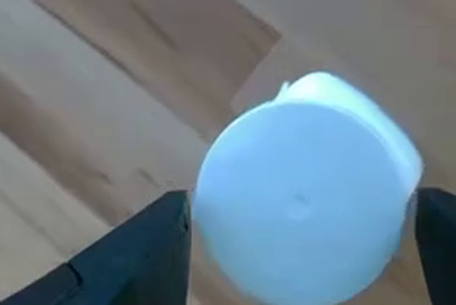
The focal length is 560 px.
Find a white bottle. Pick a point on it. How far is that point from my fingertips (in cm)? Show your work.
Where the fingertips would meet: at (314, 212), depth ≈ 10.9 cm
White bottle: at (310, 168), depth ≈ 10.2 cm
Forward = object depth - fingertip depth = 10.2 - 10.9 = -0.7 cm
Right of the fingertips ≈ -0.1 cm
Down from the fingertips ≈ -0.9 cm
Total distance = sqrt(forward^2 + right^2 + down^2) = sqrt((-0.7)^2 + (-0.1)^2 + (-0.9)^2) = 1.1 cm
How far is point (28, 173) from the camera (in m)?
0.20
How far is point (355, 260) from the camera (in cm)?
10.2
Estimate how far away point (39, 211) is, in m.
0.20
